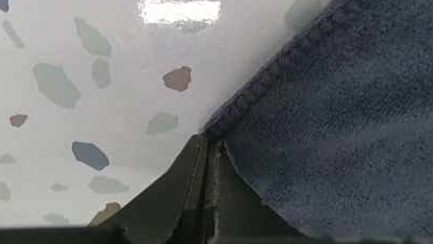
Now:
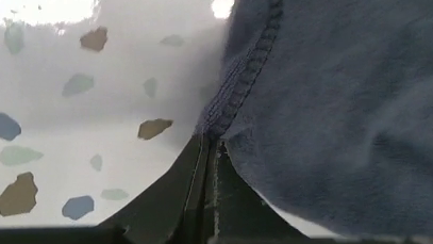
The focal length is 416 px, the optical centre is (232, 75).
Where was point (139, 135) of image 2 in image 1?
hidden
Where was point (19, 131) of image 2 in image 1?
[107, 163]
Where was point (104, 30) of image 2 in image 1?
[188, 70]
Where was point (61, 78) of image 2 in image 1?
[145, 115]
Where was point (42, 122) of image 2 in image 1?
[127, 156]
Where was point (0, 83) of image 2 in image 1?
[89, 115]
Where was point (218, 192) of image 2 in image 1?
on the gripper
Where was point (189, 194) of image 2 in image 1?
on the gripper
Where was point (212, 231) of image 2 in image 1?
on the gripper
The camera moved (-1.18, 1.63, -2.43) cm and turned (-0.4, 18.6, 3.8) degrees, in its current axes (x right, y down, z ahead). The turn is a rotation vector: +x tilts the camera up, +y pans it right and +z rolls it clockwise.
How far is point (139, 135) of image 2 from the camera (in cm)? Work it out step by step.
In image 1: hidden, so can't triangulate
Depth ≈ 17.4 cm
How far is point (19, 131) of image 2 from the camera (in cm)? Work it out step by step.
In image 1: (107, 163)
Lens distortion: small
Without the rotation = (107, 163) rotated by (0.4, -18.6, -3.8) degrees = (-55, 189)
Shift in x = -55 - 19 = -74 px
Pixels from centre = -55 - 232 = -287 px
Depth = (focal length * move right - pixels from centre * move ahead) / shift = (416 * (-1.18) - (-287) * (-2.43)) / (-74) = (-490.88 - 697.41) / (-74) = -1188.29 / (-74) = 16.1 cm
